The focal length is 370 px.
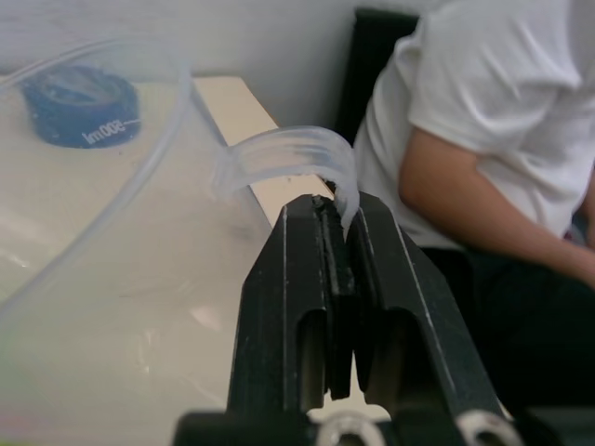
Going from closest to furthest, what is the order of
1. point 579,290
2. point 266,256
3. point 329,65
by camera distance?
point 266,256 → point 579,290 → point 329,65

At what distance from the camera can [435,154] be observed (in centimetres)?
51.4

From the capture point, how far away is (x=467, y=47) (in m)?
0.475

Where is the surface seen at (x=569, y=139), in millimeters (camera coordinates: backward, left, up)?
(-523, -399, 119)

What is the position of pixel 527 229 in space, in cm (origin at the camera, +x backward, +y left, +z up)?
(-50.8, -32.7, -1.3)

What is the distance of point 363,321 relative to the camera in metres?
0.062

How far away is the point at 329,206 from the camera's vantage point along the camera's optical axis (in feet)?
0.259

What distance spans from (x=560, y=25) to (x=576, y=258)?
0.302 meters

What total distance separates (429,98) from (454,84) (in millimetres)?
36

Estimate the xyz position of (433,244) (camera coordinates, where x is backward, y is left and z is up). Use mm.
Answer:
(-575, -217, -38)

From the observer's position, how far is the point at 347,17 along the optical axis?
72.4 centimetres

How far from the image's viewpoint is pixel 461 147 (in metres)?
0.501

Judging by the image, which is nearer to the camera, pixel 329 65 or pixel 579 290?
pixel 579 290

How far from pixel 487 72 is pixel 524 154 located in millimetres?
147

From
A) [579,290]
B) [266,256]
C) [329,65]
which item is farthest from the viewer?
[329,65]

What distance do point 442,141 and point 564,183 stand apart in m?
0.221

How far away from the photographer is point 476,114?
48.1 centimetres

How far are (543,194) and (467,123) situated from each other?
7.59 inches

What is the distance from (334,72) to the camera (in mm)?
786

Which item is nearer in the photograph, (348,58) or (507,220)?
(507,220)

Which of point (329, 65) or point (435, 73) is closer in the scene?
point (435, 73)

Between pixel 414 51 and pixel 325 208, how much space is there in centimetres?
58.8

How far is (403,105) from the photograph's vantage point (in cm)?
59.9
